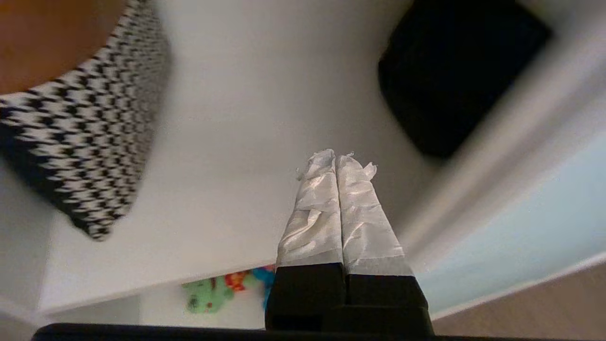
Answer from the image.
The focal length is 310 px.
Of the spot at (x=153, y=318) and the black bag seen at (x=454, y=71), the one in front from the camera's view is the black bag seen at (x=454, y=71).
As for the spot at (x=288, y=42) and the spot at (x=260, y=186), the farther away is the spot at (x=288, y=42).
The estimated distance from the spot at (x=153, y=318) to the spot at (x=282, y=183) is 46 cm.
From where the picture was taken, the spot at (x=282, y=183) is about 50 cm away.
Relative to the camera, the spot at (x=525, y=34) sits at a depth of 47 cm.
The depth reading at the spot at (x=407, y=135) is 62 cm.
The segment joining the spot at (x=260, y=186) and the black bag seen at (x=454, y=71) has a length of 41 cm.
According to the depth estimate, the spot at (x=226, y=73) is 67 cm from the camera.
